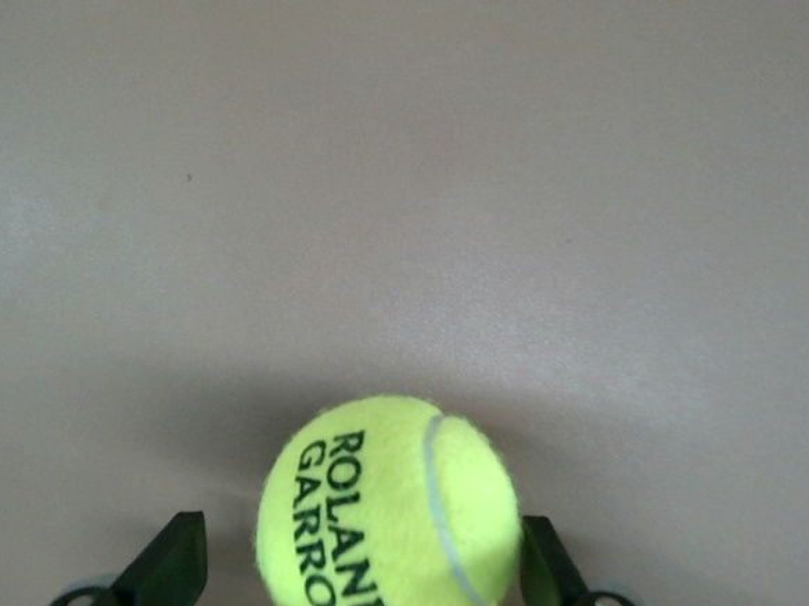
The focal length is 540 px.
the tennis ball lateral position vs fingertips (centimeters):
right by 0.7
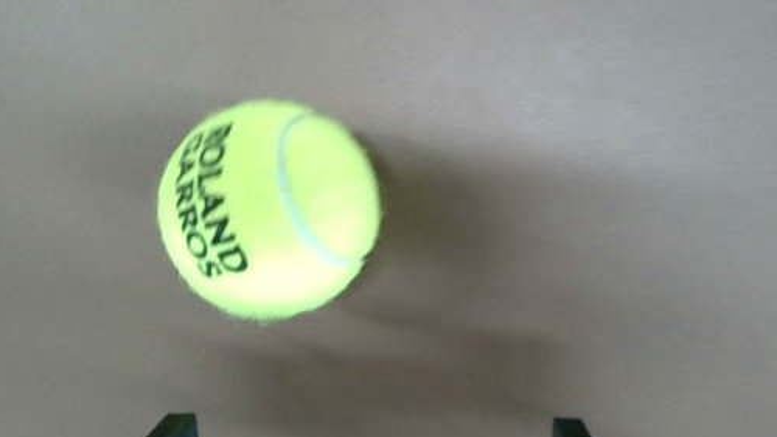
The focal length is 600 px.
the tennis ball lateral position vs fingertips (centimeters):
left by 2.9
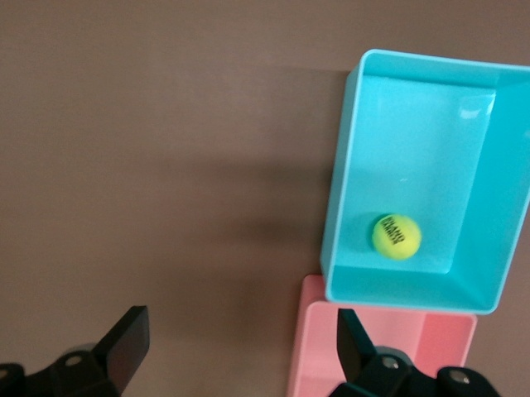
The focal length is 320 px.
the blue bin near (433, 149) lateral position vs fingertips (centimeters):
right by 26.7
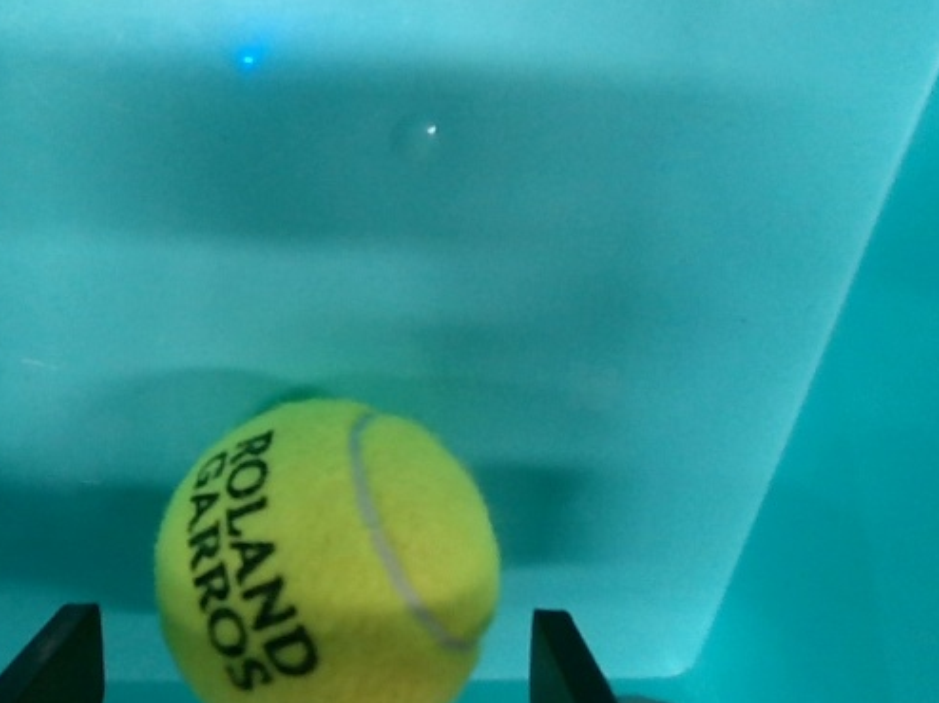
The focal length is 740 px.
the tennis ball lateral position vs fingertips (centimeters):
right by 0.3
